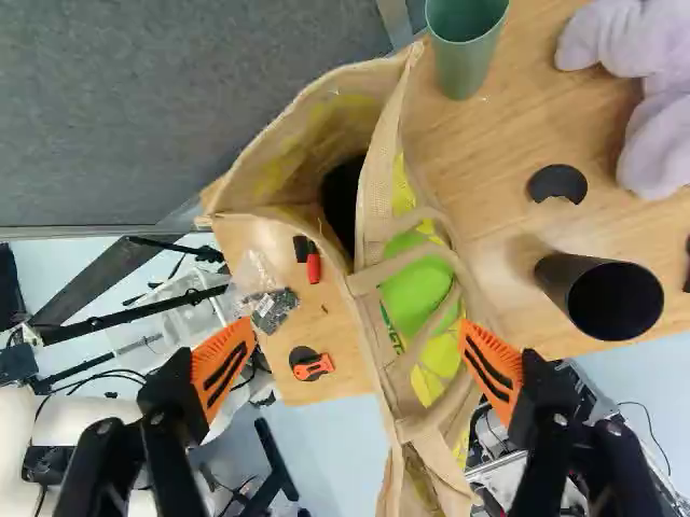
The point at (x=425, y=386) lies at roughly 32.1 centimeters from the camera.
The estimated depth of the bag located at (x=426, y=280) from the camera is 37.1 centimeters.
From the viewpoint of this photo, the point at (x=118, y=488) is 6.8 centimeters away.
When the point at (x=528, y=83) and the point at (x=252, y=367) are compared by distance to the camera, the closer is the point at (x=528, y=83).
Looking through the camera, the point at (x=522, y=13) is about 37.2 centimeters away.
